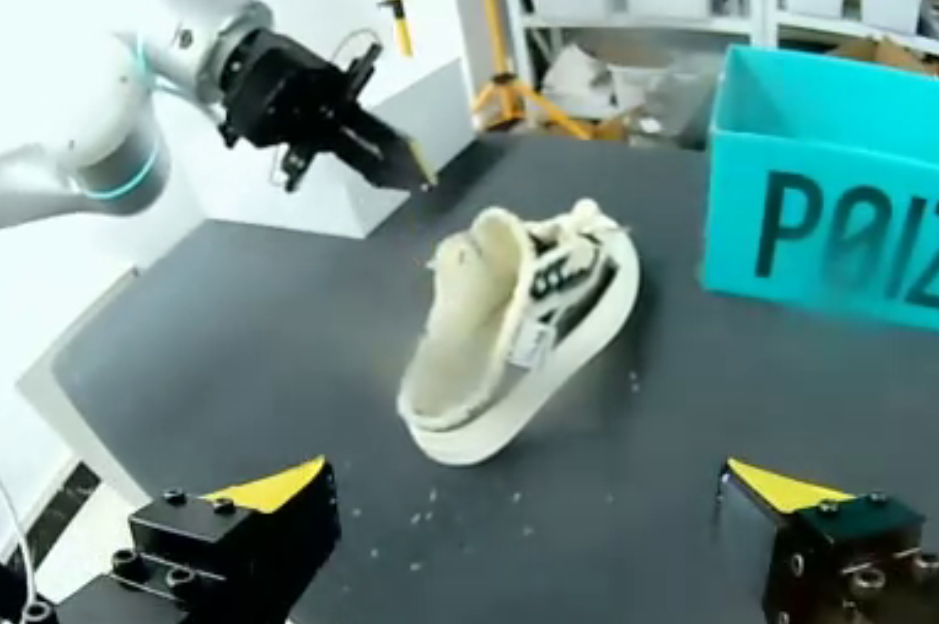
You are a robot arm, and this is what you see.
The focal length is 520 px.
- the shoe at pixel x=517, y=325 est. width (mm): 143
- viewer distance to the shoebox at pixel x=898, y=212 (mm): 325
